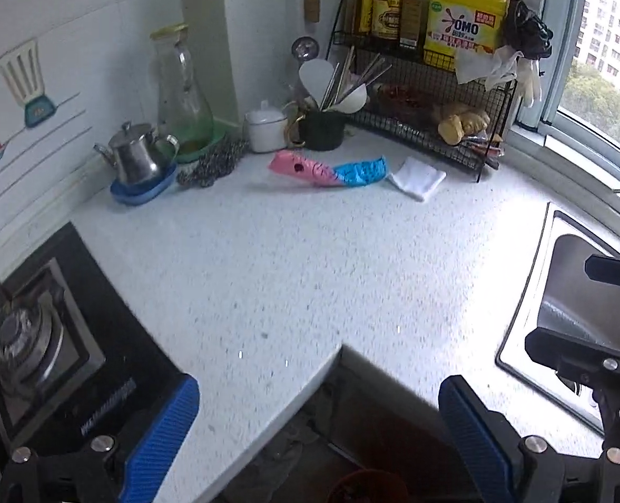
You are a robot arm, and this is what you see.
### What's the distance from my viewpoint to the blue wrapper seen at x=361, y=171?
The blue wrapper seen at x=361, y=171 sits 49.6 centimeters from the camera.

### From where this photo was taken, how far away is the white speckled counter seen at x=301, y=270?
The photo places the white speckled counter seen at x=301, y=270 at a depth of 39.0 centimeters.

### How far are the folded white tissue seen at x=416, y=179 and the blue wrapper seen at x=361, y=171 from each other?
The folded white tissue seen at x=416, y=179 and the blue wrapper seen at x=361, y=171 sit about 9.7 centimeters from each other.

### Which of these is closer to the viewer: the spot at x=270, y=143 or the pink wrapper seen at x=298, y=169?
Of the spot at x=270, y=143 and the pink wrapper seen at x=298, y=169, the lower depth value goes to the pink wrapper seen at x=298, y=169.

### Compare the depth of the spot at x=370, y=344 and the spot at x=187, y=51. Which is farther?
Of the spot at x=370, y=344 and the spot at x=187, y=51, the more remote from the camera is the spot at x=187, y=51.

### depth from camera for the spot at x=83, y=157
From the viewpoint of this photo, the spot at x=83, y=157 is 48.2 centimeters away.

